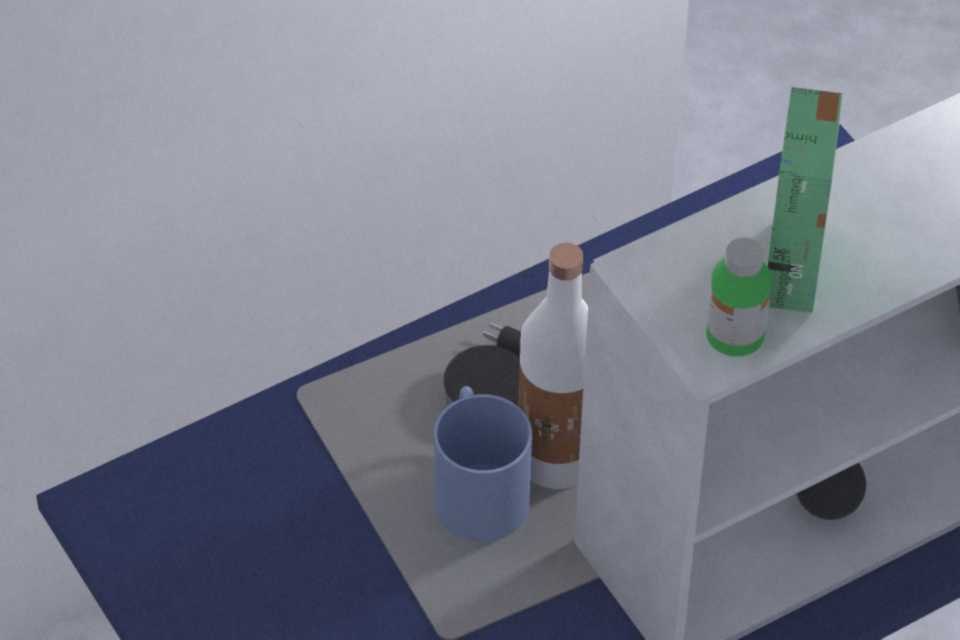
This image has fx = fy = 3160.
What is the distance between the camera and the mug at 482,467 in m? 3.02
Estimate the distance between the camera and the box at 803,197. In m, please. 2.51
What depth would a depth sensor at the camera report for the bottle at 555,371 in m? 2.87
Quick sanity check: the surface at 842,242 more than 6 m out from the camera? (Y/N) N
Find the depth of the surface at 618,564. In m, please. 2.89
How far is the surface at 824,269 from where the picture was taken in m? 2.65
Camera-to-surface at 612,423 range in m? 2.76
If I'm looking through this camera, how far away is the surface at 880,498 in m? 2.99
